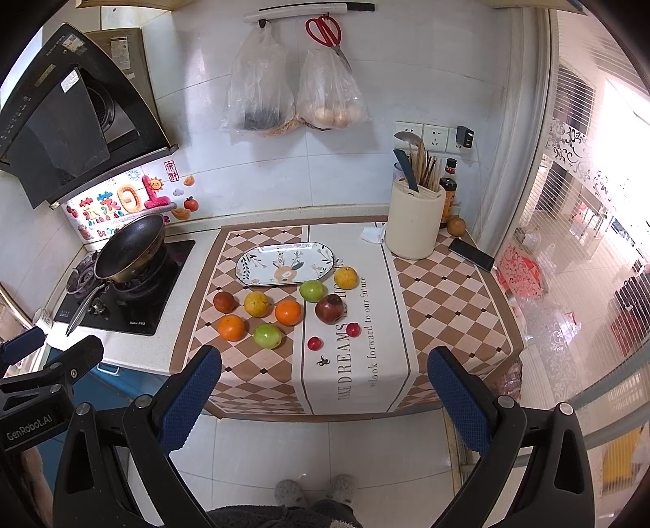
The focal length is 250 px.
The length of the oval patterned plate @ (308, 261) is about 28.0 centimeters.
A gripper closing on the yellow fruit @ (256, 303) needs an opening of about 6.2 centimeters.
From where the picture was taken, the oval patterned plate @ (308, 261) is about 71.1 centimeters away.
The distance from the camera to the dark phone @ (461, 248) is 71.2 centimeters.
